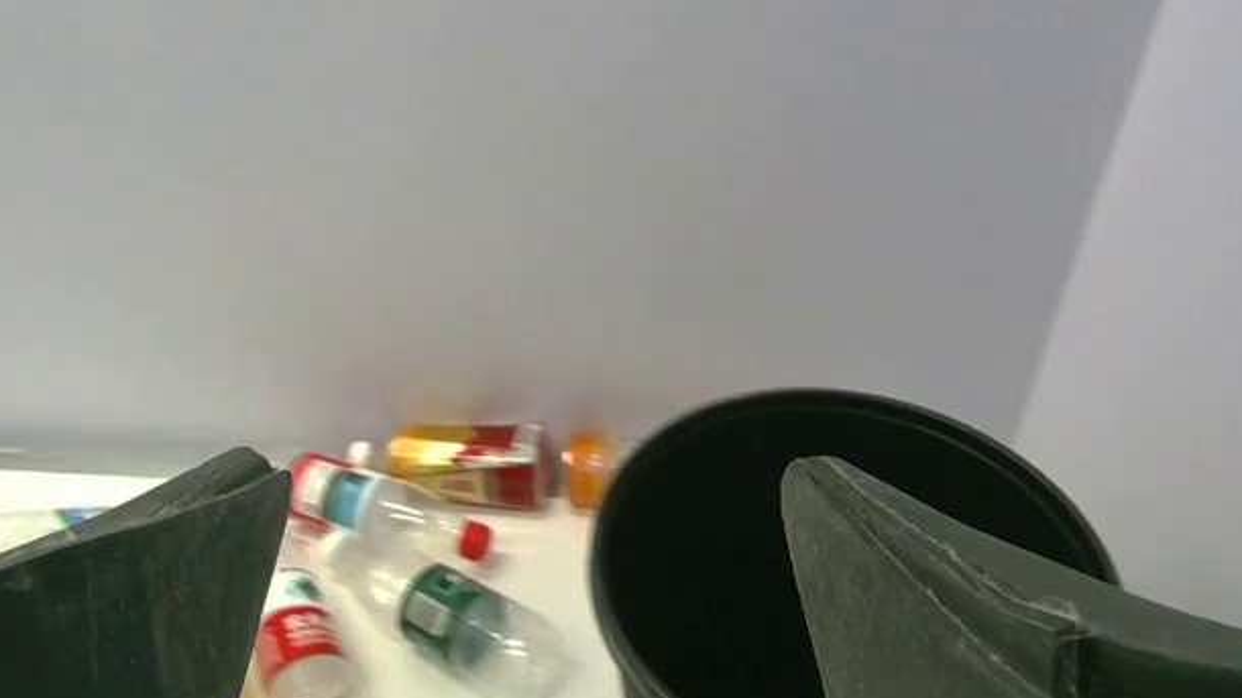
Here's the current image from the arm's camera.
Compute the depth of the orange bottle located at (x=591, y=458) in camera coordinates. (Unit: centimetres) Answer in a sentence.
I'd estimate 77.1 cm.

